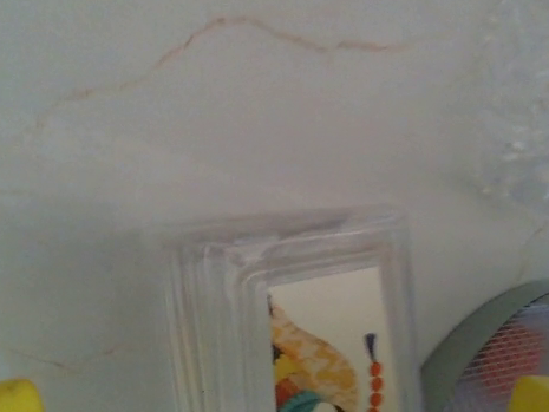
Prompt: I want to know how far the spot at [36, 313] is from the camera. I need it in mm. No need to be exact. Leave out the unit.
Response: 118

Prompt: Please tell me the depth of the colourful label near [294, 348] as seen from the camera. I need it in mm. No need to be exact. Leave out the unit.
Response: 87

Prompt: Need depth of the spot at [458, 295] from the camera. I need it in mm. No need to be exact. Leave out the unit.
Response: 180

